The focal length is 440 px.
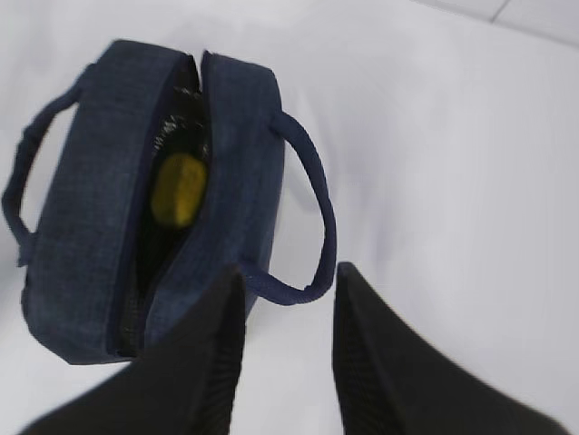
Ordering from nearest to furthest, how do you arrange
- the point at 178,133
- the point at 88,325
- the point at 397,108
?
the point at 88,325
the point at 178,133
the point at 397,108

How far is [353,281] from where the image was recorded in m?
0.10

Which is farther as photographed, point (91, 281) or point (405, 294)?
point (405, 294)

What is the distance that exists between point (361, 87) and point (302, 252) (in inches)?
8.38

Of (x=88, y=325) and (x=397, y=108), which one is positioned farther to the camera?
(x=397, y=108)

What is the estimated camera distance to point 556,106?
54.2 centimetres

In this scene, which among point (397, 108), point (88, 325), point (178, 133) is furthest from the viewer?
point (397, 108)

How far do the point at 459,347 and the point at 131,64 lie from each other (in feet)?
1.31

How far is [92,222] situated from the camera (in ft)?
0.88

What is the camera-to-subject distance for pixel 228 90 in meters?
0.30

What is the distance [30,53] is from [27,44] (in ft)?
0.04

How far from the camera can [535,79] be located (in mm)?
550

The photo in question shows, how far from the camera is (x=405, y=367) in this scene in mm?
73

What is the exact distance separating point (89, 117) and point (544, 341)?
1.551 feet

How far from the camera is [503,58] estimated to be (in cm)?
55.4

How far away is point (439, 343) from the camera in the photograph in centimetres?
46.1

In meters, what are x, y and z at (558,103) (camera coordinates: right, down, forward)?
(0.329, -0.140, 0.543)

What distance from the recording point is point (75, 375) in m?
0.43

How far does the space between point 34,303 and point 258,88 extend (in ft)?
0.64

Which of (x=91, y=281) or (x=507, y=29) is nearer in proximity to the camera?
(x=91, y=281)

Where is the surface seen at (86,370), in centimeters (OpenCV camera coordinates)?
(-19.2, 14.4, 43.2)

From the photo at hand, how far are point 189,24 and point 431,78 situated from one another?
0.988 ft

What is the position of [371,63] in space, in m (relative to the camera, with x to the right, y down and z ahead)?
(0.100, -0.189, 0.539)
